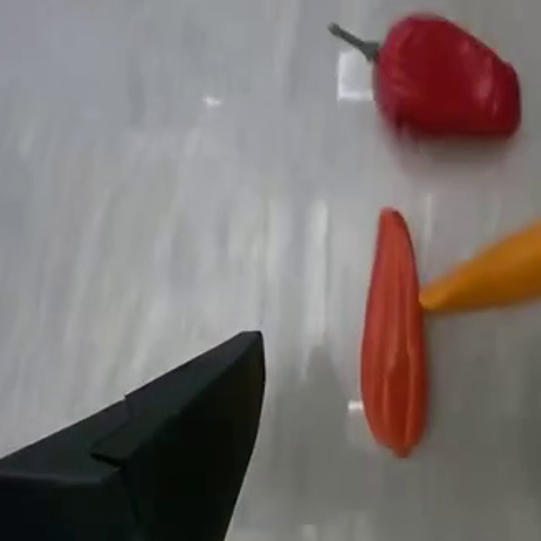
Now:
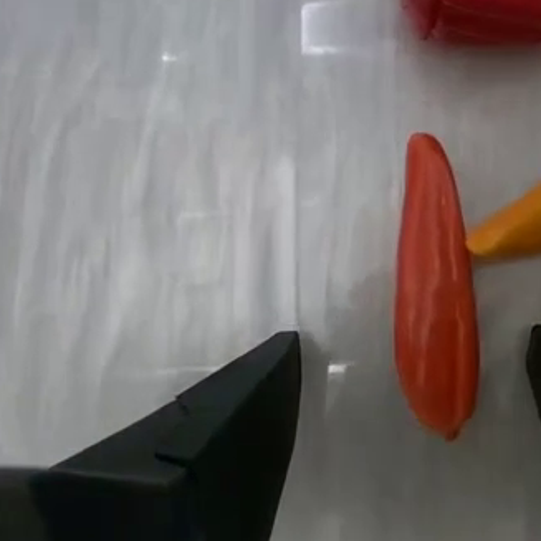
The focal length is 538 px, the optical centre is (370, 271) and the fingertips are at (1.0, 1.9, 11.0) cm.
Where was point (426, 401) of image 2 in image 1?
[384, 425]
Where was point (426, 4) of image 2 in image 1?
[394, 112]
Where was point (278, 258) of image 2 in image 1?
[274, 307]
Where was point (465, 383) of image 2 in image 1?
[414, 411]
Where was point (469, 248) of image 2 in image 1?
[420, 303]
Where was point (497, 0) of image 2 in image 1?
[448, 112]
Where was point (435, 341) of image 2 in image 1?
[392, 377]
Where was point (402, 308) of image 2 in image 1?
[368, 349]
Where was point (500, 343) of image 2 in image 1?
[447, 381]
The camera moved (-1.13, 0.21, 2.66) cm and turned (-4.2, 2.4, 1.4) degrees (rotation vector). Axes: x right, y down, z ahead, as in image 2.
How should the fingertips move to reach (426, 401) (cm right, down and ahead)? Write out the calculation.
Match in image 1: (384, 425)
Lens distortion: small
With the camera's turn undone = (384, 425) rotated by (4.2, -2.4, -1.4) degrees = (365, 383)
Shift in x = 365 − 426 = -61 px
Pixels from centre = 365 − 370 = -5 px
Depth = (focal length × move right − pixels from centre × move ahead) ÷ shift = (538 × (-1.13) − (-5) × 2.66) ÷ (-61) = (-607.94 − (-13.3)) ÷ (-61) = -594.64 ÷ (-61) = 9.7 cm
Right of the camera = (x − centre x) × depth ÷ focal length = (426 − 370) × 9.7 ÷ 538 = 1.0 cm
Down from the camera = (y − centre y) × depth ÷ focal length = (401 − 271) × 9.7 ÷ 538 = 2.3 cm
Offset = (right, down, depth) − fingertips = (1.0, 2.3, 9.7) − (1.0, 1.9, 11.0) = (0.0, 0.4, -1.3) cm
Between the fingers? yes
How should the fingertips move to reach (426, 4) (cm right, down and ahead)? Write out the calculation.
Match in image 1: (394, 112)
Lens distortion: small
With the camera's turn undone = (394, 112) rotated by (4.2, -2.4, -1.4) degrees = (367, 68)
Shift in y = 68 − 4 = 64 px
Pixels from centre = 68 − 271 = -203 px
Depth = (focal length × move down − pixels from centre × move ahead) ÷ shift = (538 × 0.21 − (-203) × 2.66) ÷ 64 = (112.98 − (-539.98)) ÷ 64 = 652.96 ÷ 64 = 10.2 cm
Right of the camera = (x − centre x) × depth ÷ focal length = (426 − 370) × 10.2 ÷ 538 = 1.1 cm
Down from the camera = (y − centre y) × depth ÷ focal length = (4 − 271) × 10.2 ÷ 538 = -5.1 cm
Offset = (right, down, depth) − fingertips = (1.1, -5.1, 10.2) − (1.0, 1.9, 11.0) = (0.1, -7.0, -0.8) cm
Between the fingers? no
